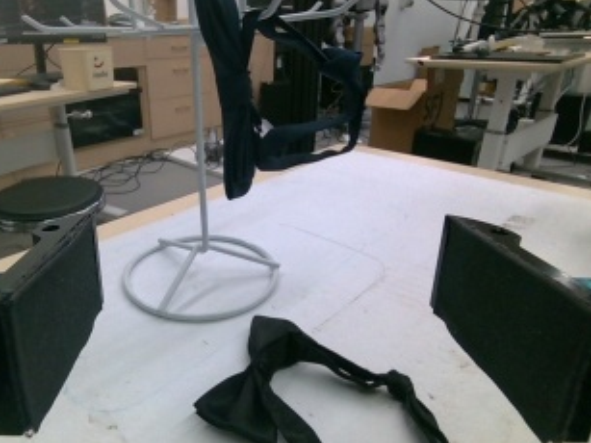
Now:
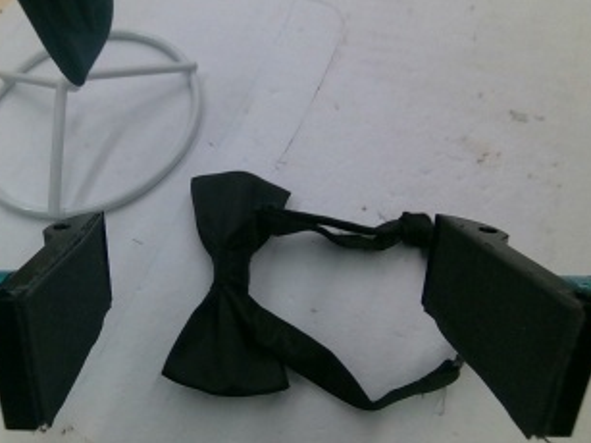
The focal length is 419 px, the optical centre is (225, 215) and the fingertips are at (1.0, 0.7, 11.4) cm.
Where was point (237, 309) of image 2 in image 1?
[257, 385]
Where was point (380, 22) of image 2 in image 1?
[409, 276]
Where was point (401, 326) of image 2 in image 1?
out of view
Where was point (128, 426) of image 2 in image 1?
[154, 439]
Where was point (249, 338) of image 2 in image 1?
[258, 403]
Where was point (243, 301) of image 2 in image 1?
[263, 383]
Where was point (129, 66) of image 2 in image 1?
[239, 251]
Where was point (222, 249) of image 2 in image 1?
[259, 350]
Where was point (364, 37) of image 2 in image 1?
[396, 281]
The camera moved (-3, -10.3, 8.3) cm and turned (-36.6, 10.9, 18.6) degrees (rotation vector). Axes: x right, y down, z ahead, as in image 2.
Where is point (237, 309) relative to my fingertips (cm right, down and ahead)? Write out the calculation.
In image 1: (257, 385)
Lens distortion: small
Corrected for the turn = (257, 385) rotated by (36.6, -10.9, -18.6) degrees = (183, 105)
Parallax in y = 105 - 309 = -204 px
Pixels from centre = 105 - 215 = -110 px
Depth = (focal length * move down - pixels from centre * move ahead) / parallax = (419 * (-10.3) - (-110) * 8.3) / (-204) = (-4315.7 - (-913)) / (-204) = -3402.7 / (-204) = 16.7 cm
Right of the camera = (x - centre x) * depth / focal length = (237 - 225) * 16.7 / 419 = 0.5 cm
Down from the camera = (y - centre y) * depth / focal length = (309 - 215) * 16.7 / 419 = 3.7 cm
Offset = (right, down, depth) - fingertips = (0.5, 3.7, 16.7) - (1.0, 0.7, 11.4) = (-0.5, 3.0, 5.3) cm
Between the fingers? no
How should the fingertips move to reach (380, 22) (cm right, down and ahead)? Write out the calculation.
In image 1: (409, 276)
Lens distortion: small
Corrected for the turn = (409, 276) rotated by (36.6, -10.9, -18.6) degrees = (304, -60)
Parallax in y = -60 - 22 = -82 px
Pixels from centre = -60 - 215 = -275 px
Depth = (focal length * move down - pixels from centre * move ahead) / parallax = (419 * (-10.3) - (-275) * 8.3) / (-82) = (-4315.7 - (-2282.5)) / (-82) = -2033.2 / (-82) = 24.8 cm
Right of the camera ≈ 9.3 cm
Down from the camera ≈ -11.6 cm
Offset = (right, down, depth) - fingertips = (9.3, -11.6, 24.8) - (1.0, 0.7, 11.4) = (8.3, -12.3, 13.4) cm
Between the fingers? no
